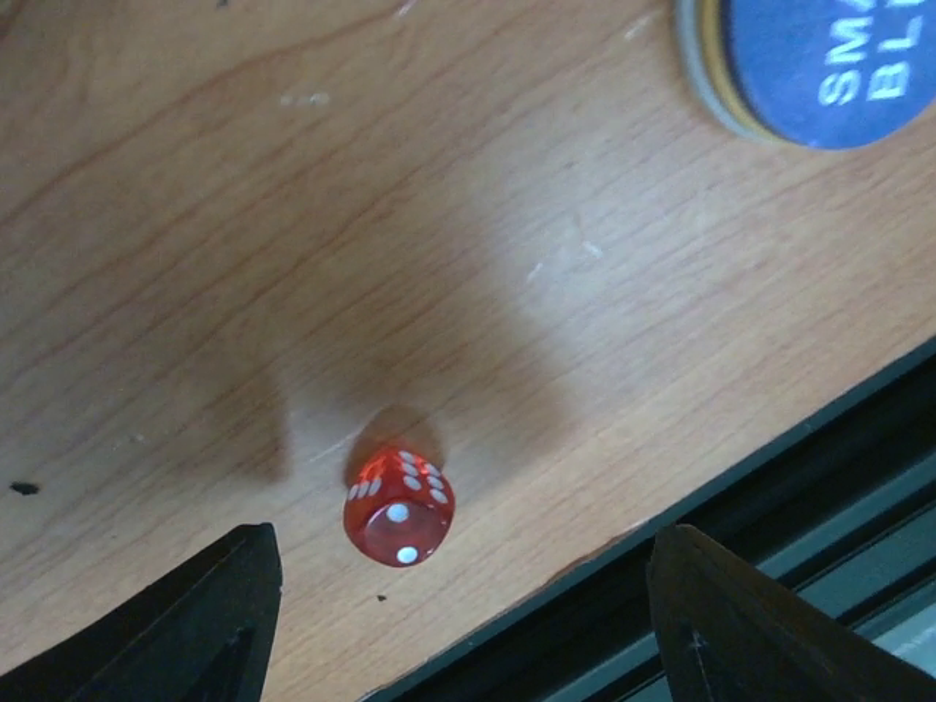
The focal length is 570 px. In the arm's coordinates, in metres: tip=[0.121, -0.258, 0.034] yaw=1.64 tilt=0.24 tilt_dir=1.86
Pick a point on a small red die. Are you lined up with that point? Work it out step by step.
Small red die: at (398, 516)
Going straight down, the gripper lands at: (454, 523)
Offset right in the image ~ -0.010 m
Offset up in the image ~ 0.003 m
Image right, in the arm's axes = (cos(yaw), sin(yaw)) = (cos(1.64), sin(1.64)) = (-0.069, 0.998)
Image up, in the arm's axes = (-sin(yaw), cos(yaw)) = (-0.998, -0.069)
Move = offset right * image right + offset up * image up = -0.010 * (-0.069, 0.998) + 0.003 * (-0.998, -0.069) = (-0.002, -0.010) m
Target = tip + move = (0.121, -0.258) + (-0.002, -0.010) = (0.119, -0.268) m
Length of the move = sqrt((-0.002)**2 + (-0.010)**2) = 0.010 m
Lined up (within 0.02 m)? 0.010 < 0.02, so yes
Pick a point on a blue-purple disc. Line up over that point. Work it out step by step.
Blue-purple disc: at (818, 66)
Going straight down, the gripper lands at: (454, 523)
Offset right in the image ~ 0.059 m
Offset up in the image ~ 0.075 m
Image right, in the arm's axes = (cos(yaw), sin(yaw)) = (cos(1.64), sin(1.64)) = (-0.069, 0.998)
Image up, in the arm's axes = (-sin(yaw), cos(yaw)) = (-0.998, -0.069)
Move = offset right * image right + offset up * image up = 0.059 * (-0.069, 0.998) + 0.075 * (-0.998, -0.069) = (-0.079, 0.054) m
Target = tip + move = (0.121, -0.258) + (-0.079, 0.054) = (0.042, -0.204) m
Length of the move = sqrt((-0.079)**2 + 0.054**2) = 0.096 m
Lined up to begin with (within 0.02 m)? 0.096 >= 0.02, so no
